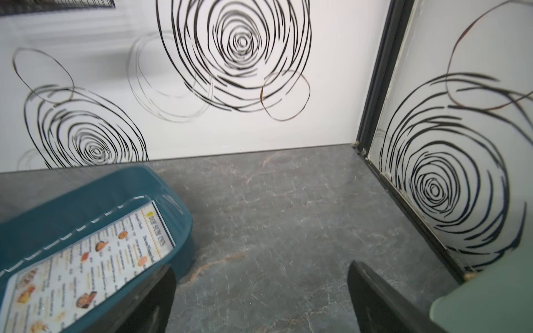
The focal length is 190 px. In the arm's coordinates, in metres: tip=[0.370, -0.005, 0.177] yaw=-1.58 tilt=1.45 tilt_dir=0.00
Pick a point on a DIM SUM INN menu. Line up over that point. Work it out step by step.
DIM SUM INN menu: at (60, 288)
Where the gripper would land: below the image
Gap right in the image ≈ -0.295 m
Gap up in the image ≈ 0.073 m
Image right, in the arm's axes = (cos(yaw), sin(yaw)) = (cos(-1.58), sin(-1.58)) = (-0.009, -1.000)
Image up, in the arm's axes = (-sin(yaw), cos(yaw)) = (1.000, -0.009)
Move = gap right · image right + gap up · image up = -0.295 · (-0.009, -1.000) + 0.073 · (1.000, -0.009) = (0.076, 0.294) m
Target = tip + move = (0.370, -0.005) + (0.076, 0.294) = (0.446, 0.289) m
Distance to move = √(0.076² + 0.294²) = 0.304 m
Already lined up (within 0.02 m)? 0.304 ≥ 0.02, so no
